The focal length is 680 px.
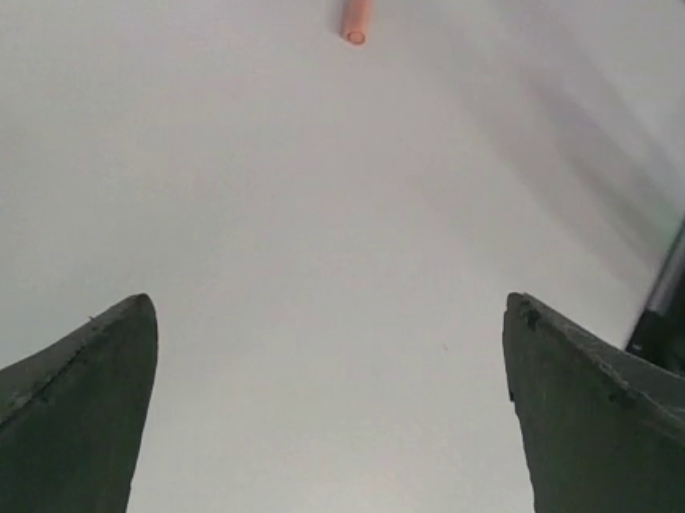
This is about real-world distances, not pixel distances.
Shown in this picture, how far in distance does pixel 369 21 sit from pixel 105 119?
6.48 inches

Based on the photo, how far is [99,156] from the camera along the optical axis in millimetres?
264

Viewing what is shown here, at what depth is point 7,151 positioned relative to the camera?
0.247m

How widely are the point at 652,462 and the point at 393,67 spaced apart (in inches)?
12.24

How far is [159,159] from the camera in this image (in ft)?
0.906

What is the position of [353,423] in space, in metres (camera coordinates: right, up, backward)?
(0.004, -0.067, -0.277)

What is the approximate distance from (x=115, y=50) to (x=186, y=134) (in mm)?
47

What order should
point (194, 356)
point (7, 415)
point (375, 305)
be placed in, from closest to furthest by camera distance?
point (7, 415)
point (194, 356)
point (375, 305)

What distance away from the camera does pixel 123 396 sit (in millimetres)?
126

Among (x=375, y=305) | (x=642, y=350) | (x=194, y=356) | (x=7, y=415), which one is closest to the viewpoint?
(x=7, y=415)

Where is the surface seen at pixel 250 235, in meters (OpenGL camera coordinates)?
(-0.038, 0.009, -0.284)

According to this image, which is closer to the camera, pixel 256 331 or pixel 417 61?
pixel 256 331

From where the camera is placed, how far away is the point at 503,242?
357 mm

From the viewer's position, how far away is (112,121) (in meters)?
0.272

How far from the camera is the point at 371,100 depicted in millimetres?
347

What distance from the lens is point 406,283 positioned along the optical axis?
316 millimetres

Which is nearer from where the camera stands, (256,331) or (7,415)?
(7,415)

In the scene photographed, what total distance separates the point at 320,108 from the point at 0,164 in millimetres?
146

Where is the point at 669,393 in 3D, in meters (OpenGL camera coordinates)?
(0.044, -0.018, -0.092)

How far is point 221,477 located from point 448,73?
9.93 inches

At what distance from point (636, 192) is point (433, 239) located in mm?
177

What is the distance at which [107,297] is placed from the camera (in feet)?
0.807
